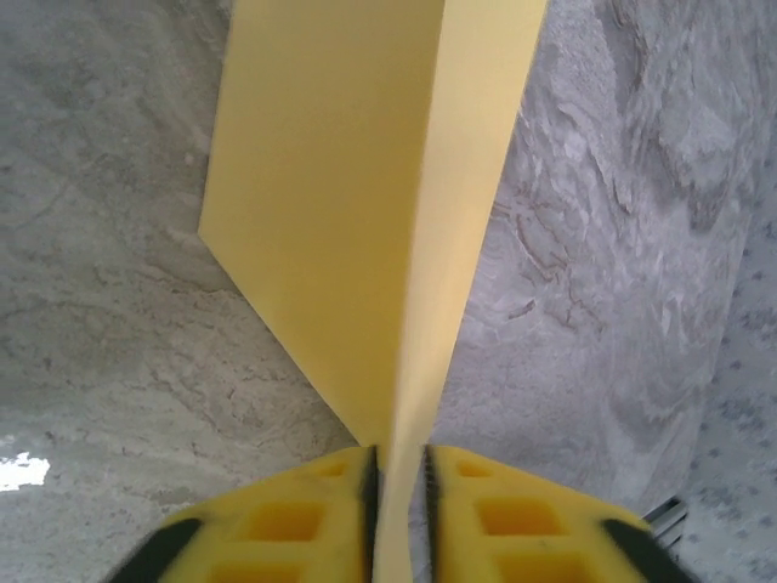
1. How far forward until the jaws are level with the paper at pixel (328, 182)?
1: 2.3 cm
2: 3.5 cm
2
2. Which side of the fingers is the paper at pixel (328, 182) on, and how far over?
1.6 cm left
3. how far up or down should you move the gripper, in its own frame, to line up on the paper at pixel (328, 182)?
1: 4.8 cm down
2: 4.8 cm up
2
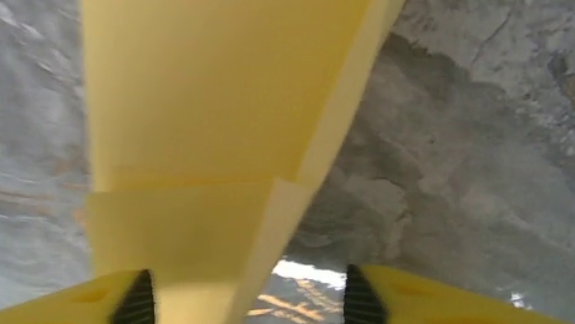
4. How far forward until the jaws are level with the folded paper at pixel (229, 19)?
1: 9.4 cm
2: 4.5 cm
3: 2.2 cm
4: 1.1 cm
3
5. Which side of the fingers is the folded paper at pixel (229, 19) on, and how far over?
0.4 cm left
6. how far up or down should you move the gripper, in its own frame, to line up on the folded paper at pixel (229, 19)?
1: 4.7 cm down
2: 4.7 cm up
2
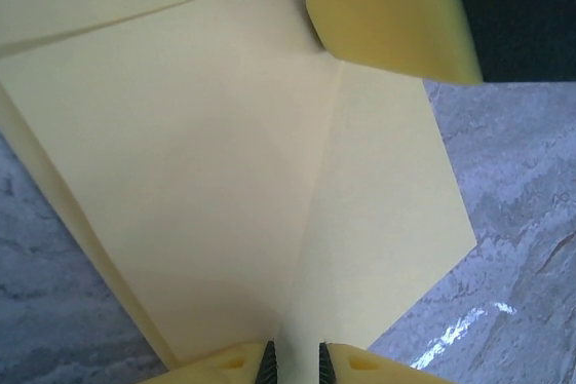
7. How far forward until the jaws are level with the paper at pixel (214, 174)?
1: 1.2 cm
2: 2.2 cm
1
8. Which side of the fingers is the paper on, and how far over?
1.8 cm left
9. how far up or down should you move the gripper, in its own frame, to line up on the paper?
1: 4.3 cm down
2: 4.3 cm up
2
